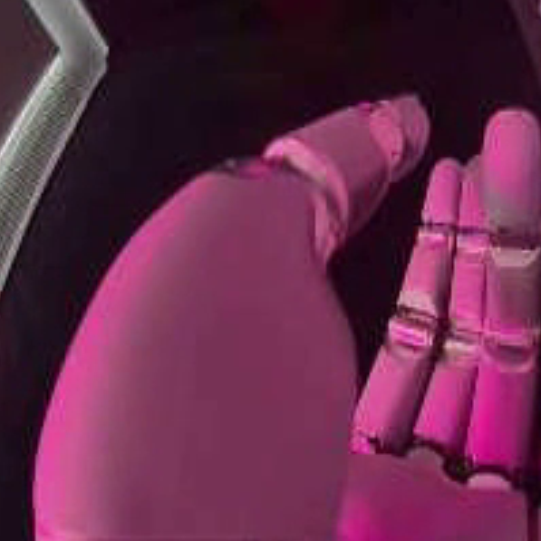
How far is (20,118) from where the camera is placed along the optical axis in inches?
50.00

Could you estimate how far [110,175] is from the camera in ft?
3.680

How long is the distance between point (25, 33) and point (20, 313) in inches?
36.10

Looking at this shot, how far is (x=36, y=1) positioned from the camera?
126.2 cm

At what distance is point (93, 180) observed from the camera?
3.817 feet

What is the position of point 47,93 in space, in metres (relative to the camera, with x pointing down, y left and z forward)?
(-0.555, 0.938, 1.330)

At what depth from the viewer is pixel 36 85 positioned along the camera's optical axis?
4.328ft

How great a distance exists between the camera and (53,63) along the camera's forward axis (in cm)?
134.9

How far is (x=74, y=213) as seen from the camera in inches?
45.55

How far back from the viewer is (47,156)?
1342mm

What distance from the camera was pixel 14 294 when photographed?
3.970 ft

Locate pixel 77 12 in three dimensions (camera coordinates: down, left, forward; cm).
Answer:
(-88.0, 88.5, 138.0)

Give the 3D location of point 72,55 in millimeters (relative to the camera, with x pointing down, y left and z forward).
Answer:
(-710, 876, 1383)
